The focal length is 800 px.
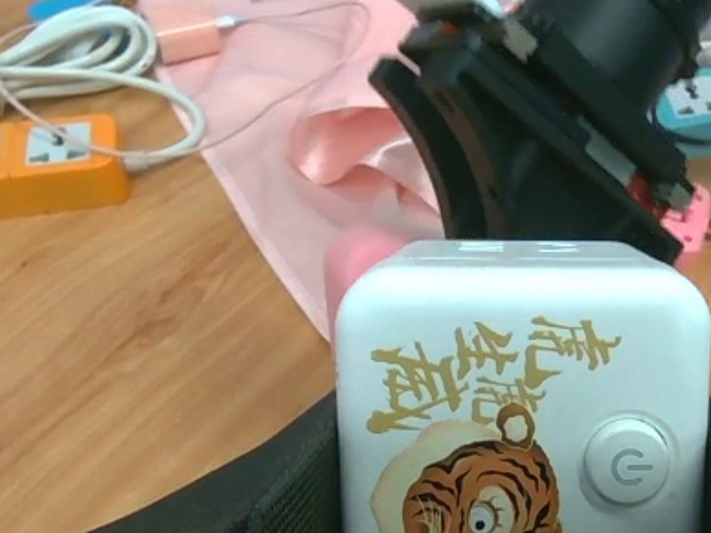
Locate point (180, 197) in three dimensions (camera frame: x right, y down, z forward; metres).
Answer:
(-0.103, -0.042, 0.525)

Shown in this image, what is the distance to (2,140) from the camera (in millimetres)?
520

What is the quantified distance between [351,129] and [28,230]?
0.20m

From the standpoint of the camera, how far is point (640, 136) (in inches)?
9.20

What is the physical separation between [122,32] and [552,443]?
0.55m

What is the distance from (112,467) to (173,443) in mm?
28

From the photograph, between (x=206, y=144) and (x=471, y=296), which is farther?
(x=206, y=144)

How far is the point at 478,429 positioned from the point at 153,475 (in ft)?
1.04

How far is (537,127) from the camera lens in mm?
224

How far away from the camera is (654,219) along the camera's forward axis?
0.787ft

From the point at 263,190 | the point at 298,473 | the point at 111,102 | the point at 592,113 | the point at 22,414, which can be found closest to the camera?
the point at 298,473

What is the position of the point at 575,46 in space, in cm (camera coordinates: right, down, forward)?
(6.8, -6.8, 23.8)

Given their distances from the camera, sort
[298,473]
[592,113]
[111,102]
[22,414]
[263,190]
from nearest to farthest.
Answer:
[298,473], [592,113], [22,414], [263,190], [111,102]

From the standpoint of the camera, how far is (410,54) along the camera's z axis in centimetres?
25.4

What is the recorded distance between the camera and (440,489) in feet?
0.37

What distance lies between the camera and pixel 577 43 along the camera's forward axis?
23.8cm

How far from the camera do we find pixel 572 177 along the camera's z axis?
238mm

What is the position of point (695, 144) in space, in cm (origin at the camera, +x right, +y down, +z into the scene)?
(21.5, -7.9, 47.5)

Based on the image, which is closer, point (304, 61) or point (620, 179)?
point (620, 179)

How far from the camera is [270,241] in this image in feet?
1.62

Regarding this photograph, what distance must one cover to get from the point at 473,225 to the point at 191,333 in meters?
0.22

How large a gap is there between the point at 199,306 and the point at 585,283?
377 mm

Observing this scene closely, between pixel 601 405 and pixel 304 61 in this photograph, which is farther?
pixel 304 61
